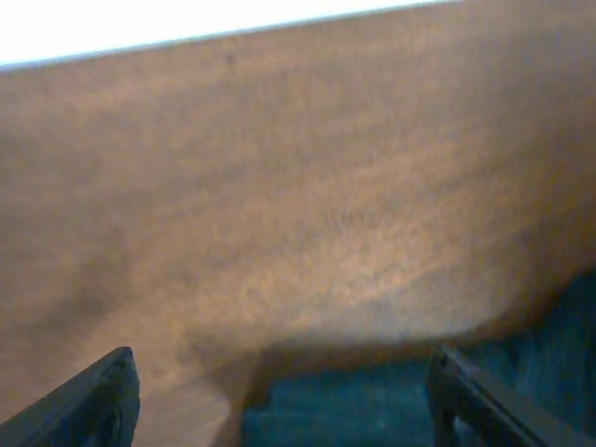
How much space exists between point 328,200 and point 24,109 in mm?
134

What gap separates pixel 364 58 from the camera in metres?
0.218

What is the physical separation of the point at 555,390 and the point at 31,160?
251mm

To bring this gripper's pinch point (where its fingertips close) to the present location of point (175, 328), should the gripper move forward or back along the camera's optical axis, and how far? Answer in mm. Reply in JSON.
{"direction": "forward", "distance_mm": 59}

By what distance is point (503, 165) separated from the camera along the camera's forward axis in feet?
0.739

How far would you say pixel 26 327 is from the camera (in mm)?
140

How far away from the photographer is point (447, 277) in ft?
0.642

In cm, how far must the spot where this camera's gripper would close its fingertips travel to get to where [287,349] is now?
7.2

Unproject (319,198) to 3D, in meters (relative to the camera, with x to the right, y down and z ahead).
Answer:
(0.010, -0.012, 0.187)

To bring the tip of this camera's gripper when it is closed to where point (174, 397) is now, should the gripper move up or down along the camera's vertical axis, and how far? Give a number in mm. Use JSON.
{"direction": "down", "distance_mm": 31}

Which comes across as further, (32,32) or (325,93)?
(325,93)

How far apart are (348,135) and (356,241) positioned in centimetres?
5.4

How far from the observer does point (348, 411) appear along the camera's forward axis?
0.161 meters

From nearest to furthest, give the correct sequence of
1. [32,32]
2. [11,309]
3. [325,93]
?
[11,309] → [32,32] → [325,93]

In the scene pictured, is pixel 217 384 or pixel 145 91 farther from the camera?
pixel 145 91

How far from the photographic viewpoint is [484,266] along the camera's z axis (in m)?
0.204

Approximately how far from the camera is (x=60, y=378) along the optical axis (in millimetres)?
139

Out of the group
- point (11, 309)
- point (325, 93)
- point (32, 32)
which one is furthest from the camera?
point (325, 93)

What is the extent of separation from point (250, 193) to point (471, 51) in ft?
0.549

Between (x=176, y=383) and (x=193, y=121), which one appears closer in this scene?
(x=176, y=383)

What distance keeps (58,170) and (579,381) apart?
0.254 metres

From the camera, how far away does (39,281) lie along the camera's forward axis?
145 mm

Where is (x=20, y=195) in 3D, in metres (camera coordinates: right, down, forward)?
(-0.107, -0.011, 0.151)

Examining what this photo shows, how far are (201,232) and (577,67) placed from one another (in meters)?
0.268

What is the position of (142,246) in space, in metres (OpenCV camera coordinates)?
(-0.062, 0.009, 0.159)

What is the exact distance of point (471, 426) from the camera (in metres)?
0.077

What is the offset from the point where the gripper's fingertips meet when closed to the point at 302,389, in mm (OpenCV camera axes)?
(6, 32, 65)
